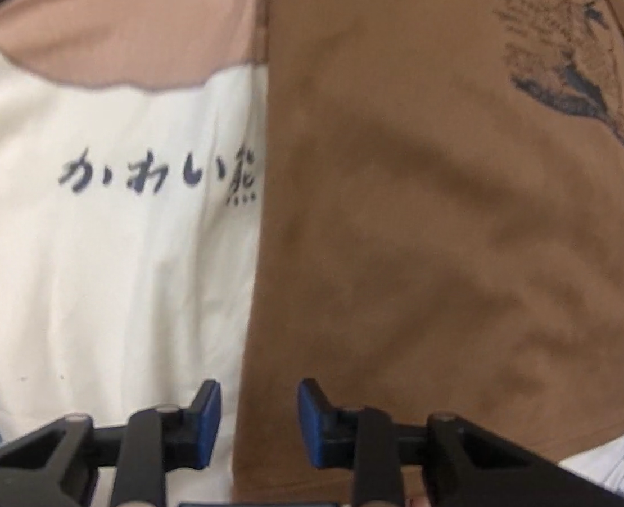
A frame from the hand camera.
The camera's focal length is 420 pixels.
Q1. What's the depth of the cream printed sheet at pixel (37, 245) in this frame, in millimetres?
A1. About 157 mm.

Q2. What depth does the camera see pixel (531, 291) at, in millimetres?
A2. Around 252 mm.

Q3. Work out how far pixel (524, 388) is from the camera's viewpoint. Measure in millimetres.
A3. It's about 248 mm away.

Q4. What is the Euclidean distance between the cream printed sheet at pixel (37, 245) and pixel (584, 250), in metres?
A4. approx 0.358 m

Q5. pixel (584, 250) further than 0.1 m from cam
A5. yes

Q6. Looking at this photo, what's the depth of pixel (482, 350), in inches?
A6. Approximately 9.3 in.

